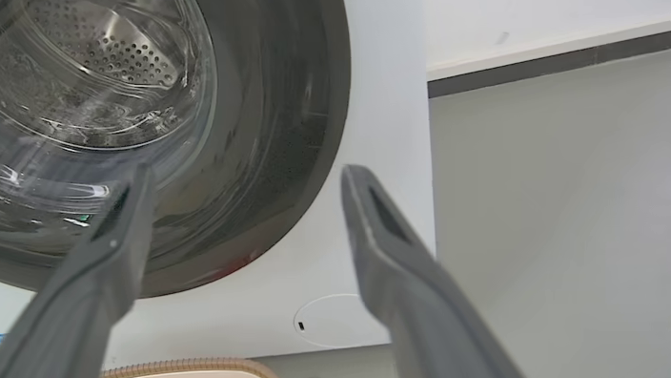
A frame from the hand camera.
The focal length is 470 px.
The spot at 287,32 appears at a camera distance of 312 millimetres.
Measured point to point, the spot at 200,160 and the spot at 649,94 are 936 millimetres apart.
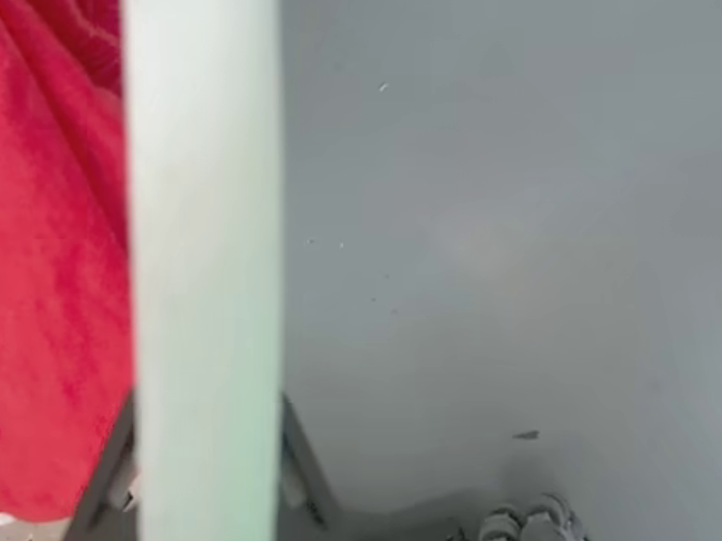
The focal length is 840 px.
The spot at 379,265 appears at a camera distance of 452 millimetres.
Measured point to point, the spot at 668,234 and the spot at 342,45 are 178 millimetres apart.
